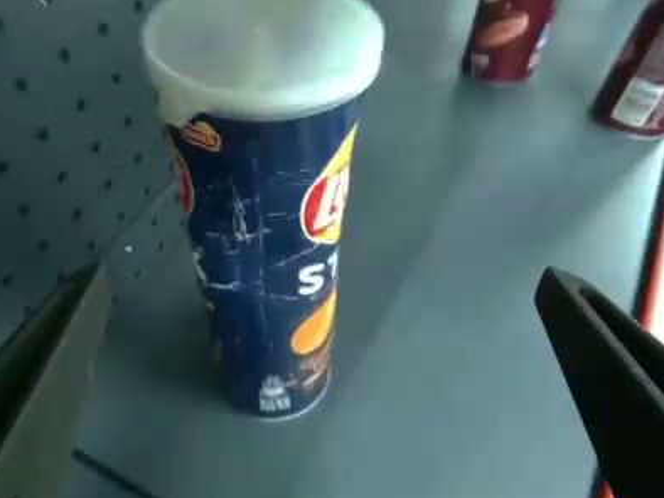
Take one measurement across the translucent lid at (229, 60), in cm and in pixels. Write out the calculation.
True span ≈ 6.9 cm
Edge pixels: (147, 60), (380, 60)
Apparent span = 380 - 147 = 233 px
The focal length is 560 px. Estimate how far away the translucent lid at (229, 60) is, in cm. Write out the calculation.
Distance from the camera = focal length · true span / apparent span = 560 · 6.9 / 233 = 16.6 cm
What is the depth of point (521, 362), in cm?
33.5
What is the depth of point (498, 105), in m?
0.497
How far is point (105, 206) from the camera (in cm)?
31.4
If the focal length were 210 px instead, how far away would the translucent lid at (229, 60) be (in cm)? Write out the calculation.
Distance from the camera = focal length · true span / apparent span = 210 · 6.9 / 233 = 6.2 cm
